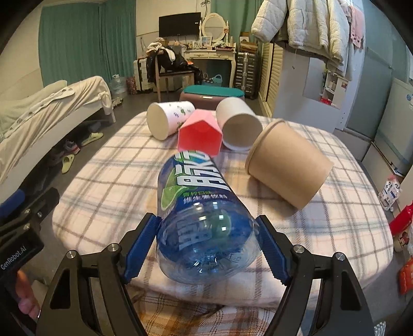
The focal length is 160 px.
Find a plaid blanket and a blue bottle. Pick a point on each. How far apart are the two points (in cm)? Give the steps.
Plaid blanket: pixel (103, 181), depth ≈ 21.0 cm
Blue bottle: pixel (203, 214), depth ≈ 9.0 cm
Offset in the image plane ≈ 15.8 cm
Depth offset = 21.0 − 9.0 = 12.0 cm
Straight-line distance = √(offset in the image plane² + depth offset²) = √(15.8² + 12.0²) = 19.8 cm
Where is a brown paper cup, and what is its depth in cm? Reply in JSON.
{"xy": [286, 165], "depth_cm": 15.2}
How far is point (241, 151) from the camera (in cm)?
26.6
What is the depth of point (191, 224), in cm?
8.7
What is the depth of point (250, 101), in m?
2.03
